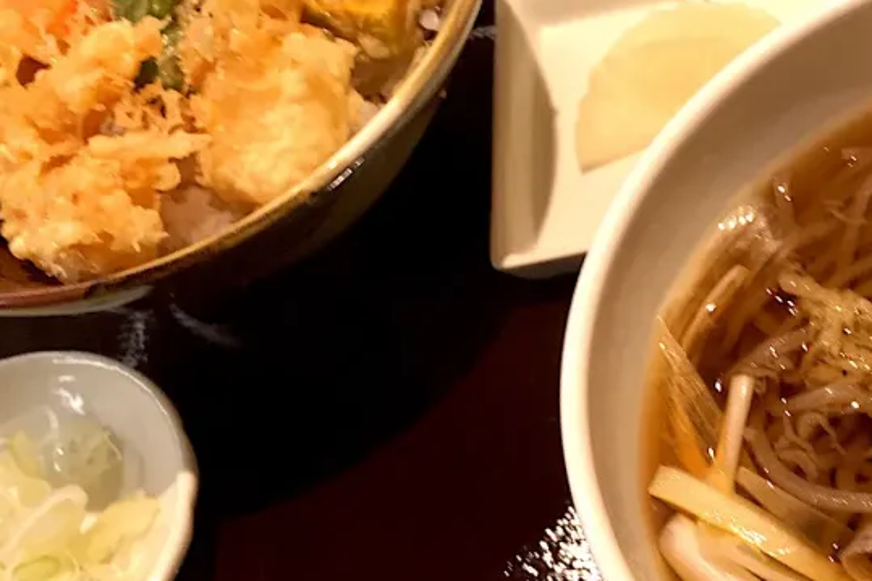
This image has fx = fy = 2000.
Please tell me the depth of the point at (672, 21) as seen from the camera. Approx. 44.2 centimeters
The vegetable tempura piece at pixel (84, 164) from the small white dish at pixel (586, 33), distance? Approx. 12.3 centimeters
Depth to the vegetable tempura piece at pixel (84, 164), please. Approx. 37.9 centimeters
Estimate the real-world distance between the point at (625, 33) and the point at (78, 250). Approx. 13.4 centimeters
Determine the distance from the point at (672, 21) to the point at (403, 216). Approx. 7.5 centimeters
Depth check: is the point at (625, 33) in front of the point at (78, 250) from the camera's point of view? Nope
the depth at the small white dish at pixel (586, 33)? Approx. 45.0 centimeters
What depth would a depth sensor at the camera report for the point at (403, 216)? Approx. 41.9 centimeters
